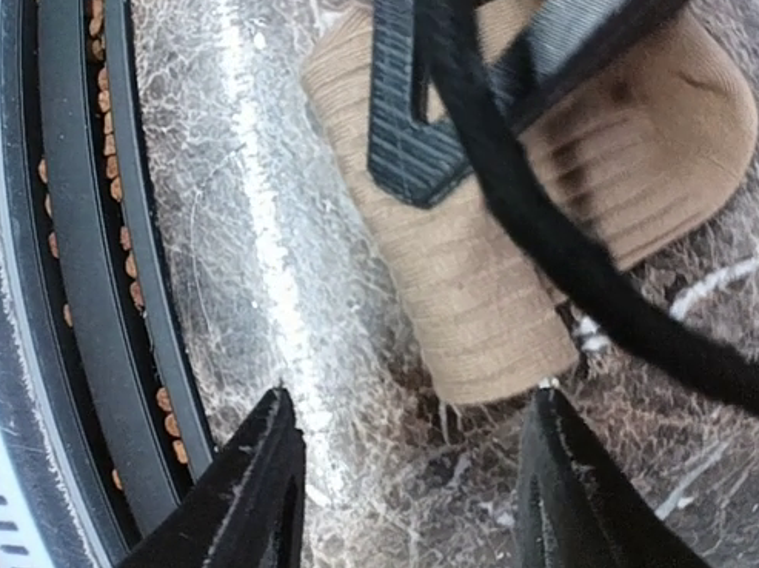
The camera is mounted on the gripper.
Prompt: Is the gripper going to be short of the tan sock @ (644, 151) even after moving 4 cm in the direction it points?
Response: Yes

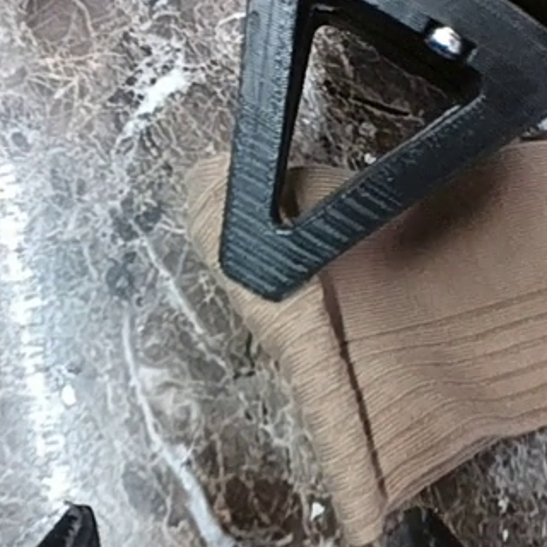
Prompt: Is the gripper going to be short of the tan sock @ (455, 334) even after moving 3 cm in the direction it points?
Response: Yes

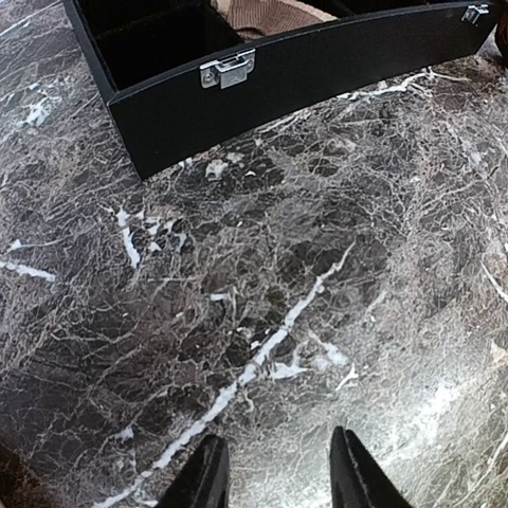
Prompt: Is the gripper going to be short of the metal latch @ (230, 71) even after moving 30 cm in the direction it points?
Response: No

